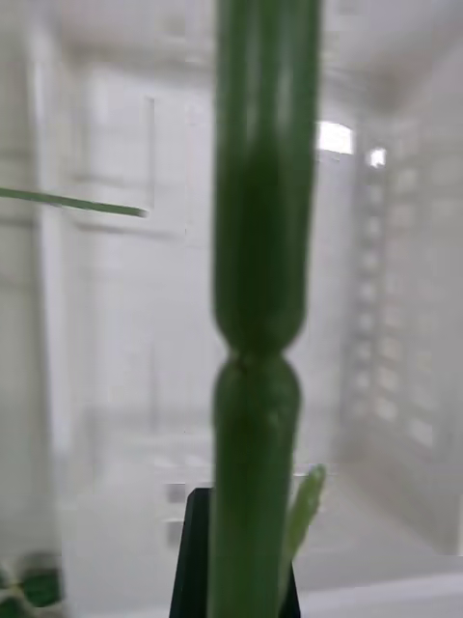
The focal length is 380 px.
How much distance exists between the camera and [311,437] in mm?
317

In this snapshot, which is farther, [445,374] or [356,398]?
[356,398]

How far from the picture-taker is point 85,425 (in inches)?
11.32

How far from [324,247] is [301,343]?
0.078m

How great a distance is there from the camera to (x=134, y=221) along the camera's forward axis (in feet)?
0.909

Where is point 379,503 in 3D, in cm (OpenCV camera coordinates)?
(11.4, 14.4, 27.9)

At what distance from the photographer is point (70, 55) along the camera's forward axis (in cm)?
25.9

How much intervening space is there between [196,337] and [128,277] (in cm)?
6.8

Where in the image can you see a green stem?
(257, 290)

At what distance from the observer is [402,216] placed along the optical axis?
0.279 m

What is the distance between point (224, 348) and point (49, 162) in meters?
0.177

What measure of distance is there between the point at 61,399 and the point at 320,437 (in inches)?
8.13

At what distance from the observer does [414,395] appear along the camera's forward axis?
271 mm

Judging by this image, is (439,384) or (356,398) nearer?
(439,384)

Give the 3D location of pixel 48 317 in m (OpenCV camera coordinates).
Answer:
(-0.116, 0.004, 0.247)

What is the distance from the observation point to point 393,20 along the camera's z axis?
225 mm

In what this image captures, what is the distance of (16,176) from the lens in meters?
0.266
